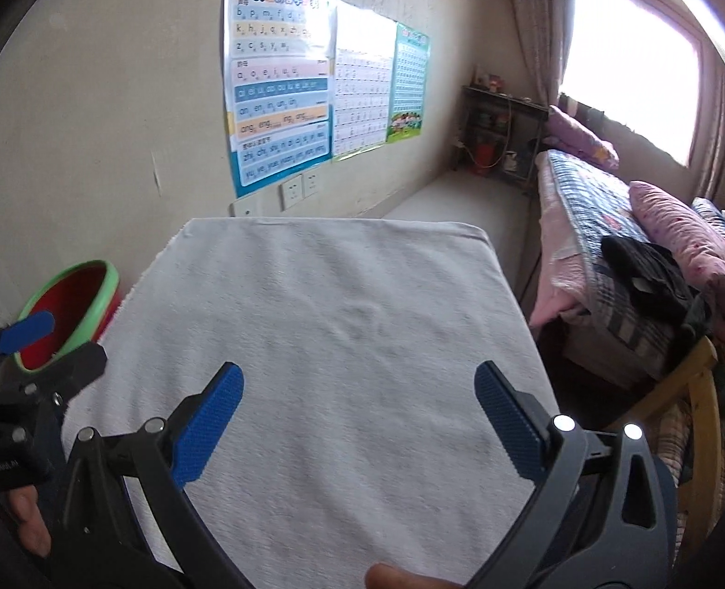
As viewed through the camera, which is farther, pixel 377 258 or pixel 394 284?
pixel 377 258

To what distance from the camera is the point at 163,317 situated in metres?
0.290

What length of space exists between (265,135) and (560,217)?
0.801 m

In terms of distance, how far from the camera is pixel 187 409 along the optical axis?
0.074 meters

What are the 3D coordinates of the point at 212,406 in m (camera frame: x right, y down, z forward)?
(-0.051, 0.038, 0.082)

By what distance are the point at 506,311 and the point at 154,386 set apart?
0.421 meters

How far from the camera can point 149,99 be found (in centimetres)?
32.7

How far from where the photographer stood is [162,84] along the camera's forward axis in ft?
1.084

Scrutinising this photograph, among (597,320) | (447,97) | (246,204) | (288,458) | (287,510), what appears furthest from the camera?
(447,97)

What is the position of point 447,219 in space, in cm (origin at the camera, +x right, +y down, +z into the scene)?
(46.4, -40.6, 146.3)

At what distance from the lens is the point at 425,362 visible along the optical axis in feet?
0.915

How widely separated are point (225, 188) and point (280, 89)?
0.988 ft

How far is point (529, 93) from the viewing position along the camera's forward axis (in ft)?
5.294

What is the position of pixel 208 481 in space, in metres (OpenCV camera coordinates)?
(-0.126, 0.156, 0.173)

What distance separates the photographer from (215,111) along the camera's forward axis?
47.3 cm

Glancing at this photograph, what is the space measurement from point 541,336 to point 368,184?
3.242 ft

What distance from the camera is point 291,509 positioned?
16.9cm

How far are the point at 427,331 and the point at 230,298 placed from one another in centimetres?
23.7

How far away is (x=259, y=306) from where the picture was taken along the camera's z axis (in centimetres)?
32.1

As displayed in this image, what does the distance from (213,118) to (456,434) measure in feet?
2.315

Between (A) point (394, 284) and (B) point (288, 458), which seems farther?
(A) point (394, 284)

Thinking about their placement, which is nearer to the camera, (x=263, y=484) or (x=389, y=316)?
(x=263, y=484)

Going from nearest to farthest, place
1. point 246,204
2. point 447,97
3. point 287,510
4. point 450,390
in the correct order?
point 287,510 < point 450,390 < point 246,204 < point 447,97
